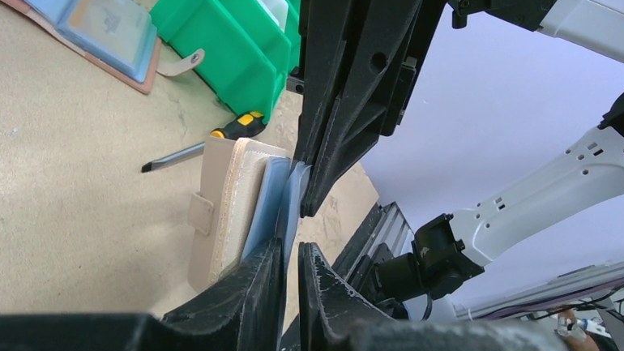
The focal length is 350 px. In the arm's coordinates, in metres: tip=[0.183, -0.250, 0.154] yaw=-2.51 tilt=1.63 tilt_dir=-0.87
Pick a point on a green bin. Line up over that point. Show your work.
Green bin: at (219, 50)
Spot straight below the gripper: (117, 343)
Gap right in the image ≈ -0.037 m (measured in the arm's xy plane; from this camera angle, the point appears right of the landing spot)
Gap up in the image ≈ 0.293 m
Image right, in the arm's axes = (cos(yaw), sin(yaw)) = (cos(-2.51), sin(-2.51)) = (-0.807, -0.590)
Image up, in the arm's axes = (-sin(yaw), cos(yaw)) = (0.590, -0.807)
Move = gap right · image right + gap up · image up = -0.037 · (-0.807, -0.590) + 0.293 · (0.590, -0.807) = (0.203, -0.215) m
New position = tip + move = (0.183, -0.250) + (0.203, -0.215) = (0.386, -0.465) m
Length of the move = √(0.203² + (-0.215)²) = 0.296 m
Lined up before moving (within 0.02 m)? 0.296 ≥ 0.02, so no
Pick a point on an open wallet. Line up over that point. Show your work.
Open wallet: at (105, 30)
Spot straight below the gripper: (117, 343)
Gap right in the image ≈ -0.124 m
Gap up in the image ≈ 0.231 m
Image right, in the arm's axes = (cos(yaw), sin(yaw)) = (cos(-2.51), sin(-2.51)) = (-0.807, -0.590)
Image up, in the arm's axes = (-sin(yaw), cos(yaw)) = (0.590, -0.807)
Move = gap right · image right + gap up · image up = -0.124 · (-0.807, -0.590) + 0.231 · (0.590, -0.807) = (0.236, -0.113) m
New position = tip + move = (0.183, -0.250) + (0.236, -0.113) = (0.419, -0.363) m
Length of the move = √(0.236² + (-0.113)²) = 0.262 m
Lined up before moving (within 0.02 m)? 0.262 ≥ 0.02, so no
